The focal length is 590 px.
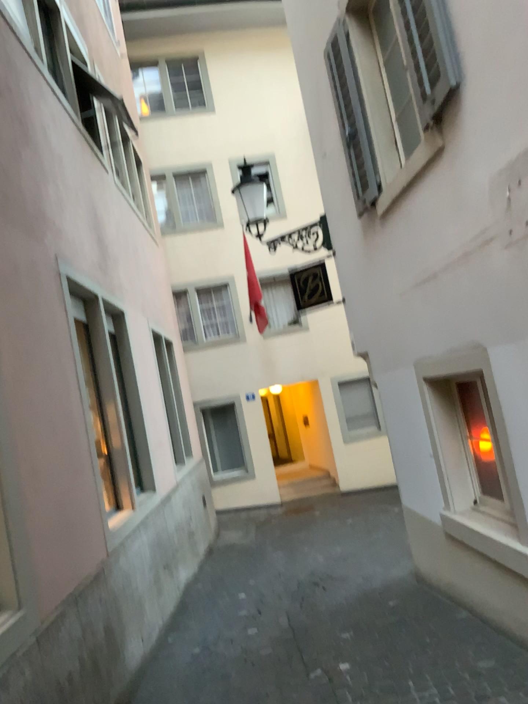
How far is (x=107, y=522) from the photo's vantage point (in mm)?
4703

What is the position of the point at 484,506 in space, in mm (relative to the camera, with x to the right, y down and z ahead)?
(1548, 1131, 4117)

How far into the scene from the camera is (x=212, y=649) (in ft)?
14.8

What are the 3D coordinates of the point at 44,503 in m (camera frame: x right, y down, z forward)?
(-1.26, 0.91, 3.39)

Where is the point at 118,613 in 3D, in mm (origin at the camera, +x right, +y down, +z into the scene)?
(-1043, 1942, 4250)

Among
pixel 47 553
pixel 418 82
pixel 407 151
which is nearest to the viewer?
pixel 47 553

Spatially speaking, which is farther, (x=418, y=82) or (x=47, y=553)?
(x=418, y=82)

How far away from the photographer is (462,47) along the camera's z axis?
3.01 metres

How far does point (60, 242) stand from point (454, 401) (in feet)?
10.8

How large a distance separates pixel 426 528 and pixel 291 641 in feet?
4.66

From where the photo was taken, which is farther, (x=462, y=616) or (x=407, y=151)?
(x=407, y=151)

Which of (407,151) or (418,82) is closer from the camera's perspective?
(418,82)

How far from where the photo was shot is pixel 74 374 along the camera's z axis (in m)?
4.48

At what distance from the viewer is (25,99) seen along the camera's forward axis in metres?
4.48

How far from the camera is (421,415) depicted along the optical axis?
4.68m

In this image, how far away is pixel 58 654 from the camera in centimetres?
309

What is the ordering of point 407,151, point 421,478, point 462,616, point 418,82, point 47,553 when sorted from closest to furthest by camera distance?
point 47,553 < point 418,82 < point 462,616 < point 407,151 < point 421,478

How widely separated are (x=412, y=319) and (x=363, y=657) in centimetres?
237

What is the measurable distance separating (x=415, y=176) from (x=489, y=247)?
1.04 meters

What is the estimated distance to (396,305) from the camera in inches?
190

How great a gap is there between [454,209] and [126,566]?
3576 mm

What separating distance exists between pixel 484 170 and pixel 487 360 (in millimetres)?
1115

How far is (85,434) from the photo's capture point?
4520 mm
